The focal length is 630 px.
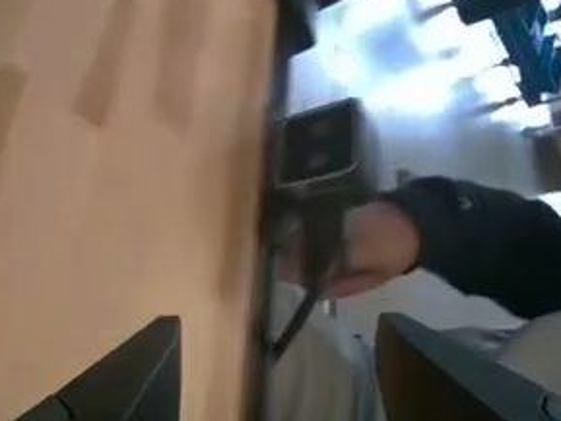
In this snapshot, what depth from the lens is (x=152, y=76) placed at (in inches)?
10.53

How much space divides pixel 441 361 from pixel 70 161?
0.17 meters

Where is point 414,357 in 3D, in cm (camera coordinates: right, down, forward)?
(1.9, 2.1, 9.1)

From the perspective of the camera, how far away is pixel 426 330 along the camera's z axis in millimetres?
100

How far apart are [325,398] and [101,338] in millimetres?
142

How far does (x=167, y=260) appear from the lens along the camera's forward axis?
0.806 feet

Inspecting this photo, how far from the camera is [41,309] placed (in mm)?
190

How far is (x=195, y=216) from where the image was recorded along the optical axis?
0.879 ft

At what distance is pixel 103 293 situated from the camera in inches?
8.40

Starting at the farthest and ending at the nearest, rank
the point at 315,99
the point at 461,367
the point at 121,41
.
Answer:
the point at 315,99 > the point at 121,41 > the point at 461,367

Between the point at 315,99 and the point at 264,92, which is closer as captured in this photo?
the point at 264,92

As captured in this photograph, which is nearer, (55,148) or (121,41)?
(55,148)

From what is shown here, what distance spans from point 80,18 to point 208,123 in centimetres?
7.9

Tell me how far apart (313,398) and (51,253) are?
0.520ft

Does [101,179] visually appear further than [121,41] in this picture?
No

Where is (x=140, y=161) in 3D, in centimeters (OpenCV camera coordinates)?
(-5.6, -1.9, 24.7)

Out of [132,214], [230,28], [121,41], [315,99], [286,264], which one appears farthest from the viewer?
[315,99]

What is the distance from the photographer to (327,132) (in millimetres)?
309

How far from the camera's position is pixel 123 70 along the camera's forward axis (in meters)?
0.25

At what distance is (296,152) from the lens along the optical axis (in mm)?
315

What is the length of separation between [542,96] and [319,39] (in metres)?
3.13

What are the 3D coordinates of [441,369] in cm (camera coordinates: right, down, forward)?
(2.1, 2.1, 8.4)

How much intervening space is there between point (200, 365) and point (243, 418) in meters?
0.03
